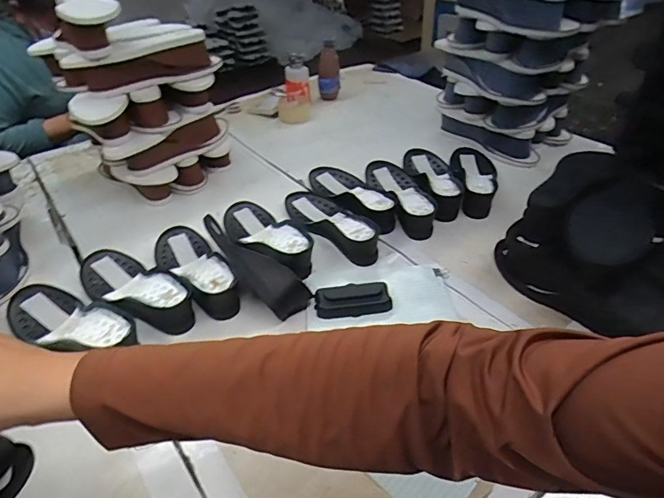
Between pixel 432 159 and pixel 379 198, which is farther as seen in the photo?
pixel 432 159

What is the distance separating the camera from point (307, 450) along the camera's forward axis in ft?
0.97

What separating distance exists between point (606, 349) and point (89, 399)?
306 millimetres

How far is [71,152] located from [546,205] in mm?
1065

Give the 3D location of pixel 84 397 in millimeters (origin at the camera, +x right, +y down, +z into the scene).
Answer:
(-152, 92, 281)

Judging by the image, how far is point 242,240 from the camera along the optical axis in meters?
0.80

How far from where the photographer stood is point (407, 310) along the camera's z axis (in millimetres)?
661

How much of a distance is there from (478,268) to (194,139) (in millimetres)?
601

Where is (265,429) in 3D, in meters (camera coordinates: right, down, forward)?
(-0.042, 0.115, 0.292)

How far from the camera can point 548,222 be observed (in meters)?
0.61

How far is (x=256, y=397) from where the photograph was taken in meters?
0.29

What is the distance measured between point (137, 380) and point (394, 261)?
0.53 m

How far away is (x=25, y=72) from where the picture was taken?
3.942 feet

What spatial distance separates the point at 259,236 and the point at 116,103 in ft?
1.15

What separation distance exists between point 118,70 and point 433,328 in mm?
769

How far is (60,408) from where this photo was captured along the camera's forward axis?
28.1 centimetres

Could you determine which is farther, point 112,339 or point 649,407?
point 112,339

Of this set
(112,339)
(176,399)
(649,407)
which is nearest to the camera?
(649,407)

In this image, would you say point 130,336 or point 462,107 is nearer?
point 130,336

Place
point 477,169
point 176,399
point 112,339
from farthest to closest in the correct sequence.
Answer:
1. point 477,169
2. point 112,339
3. point 176,399

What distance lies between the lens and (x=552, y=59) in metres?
0.84

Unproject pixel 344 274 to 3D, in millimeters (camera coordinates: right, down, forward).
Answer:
(21, 41, 752)

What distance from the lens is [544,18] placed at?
0.78 m
